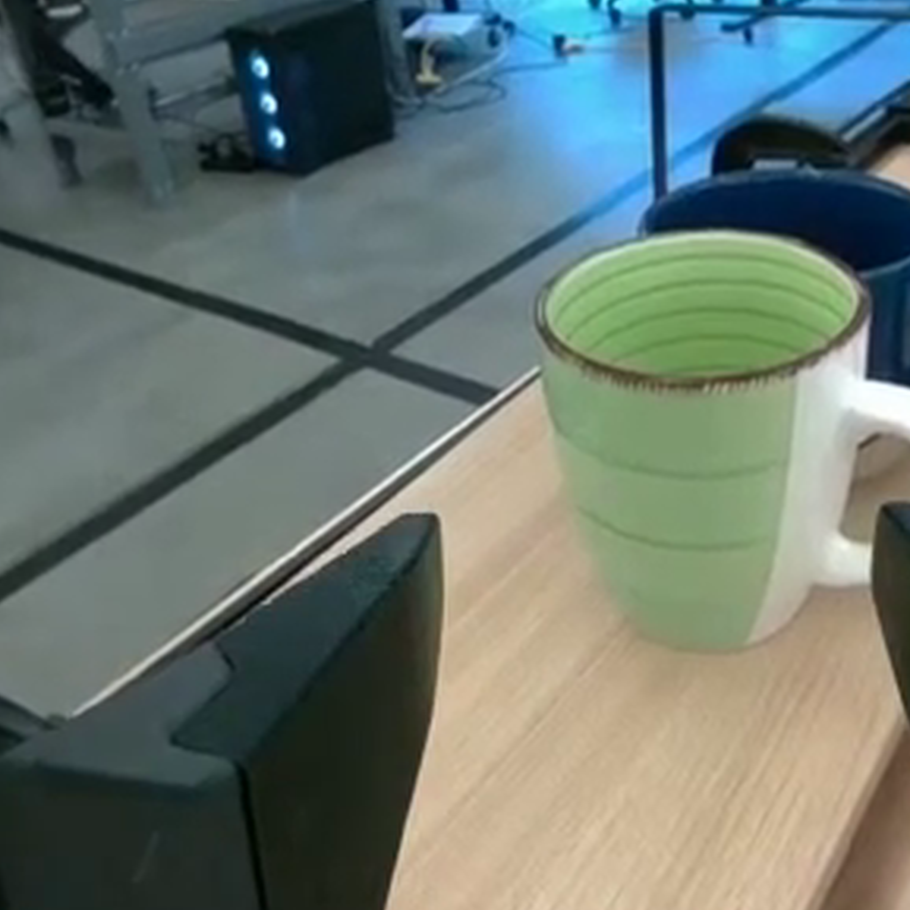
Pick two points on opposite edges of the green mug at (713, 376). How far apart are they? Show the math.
Real size ≈ 11.7 cm
Opposite edges: (638, 241), (831, 588)
Size in pixels = sqrt((831 - 638)^2 + (588 - 241)^2) = 397 px
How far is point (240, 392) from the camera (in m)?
2.345
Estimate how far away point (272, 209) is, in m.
3.365
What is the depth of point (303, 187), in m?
3.518
